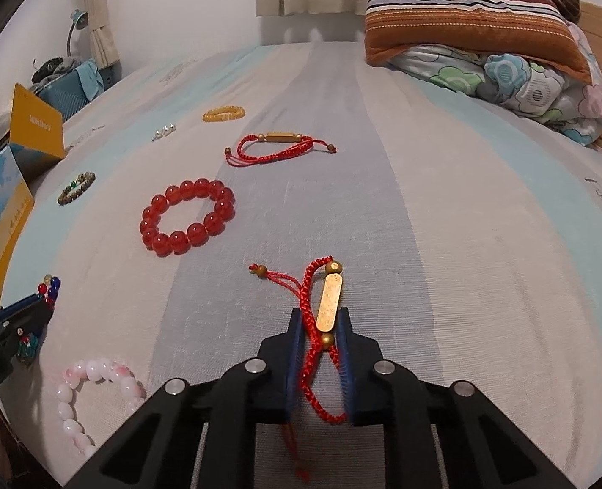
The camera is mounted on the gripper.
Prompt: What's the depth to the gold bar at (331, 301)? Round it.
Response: 5 inches

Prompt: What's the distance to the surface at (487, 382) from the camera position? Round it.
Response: 4 inches

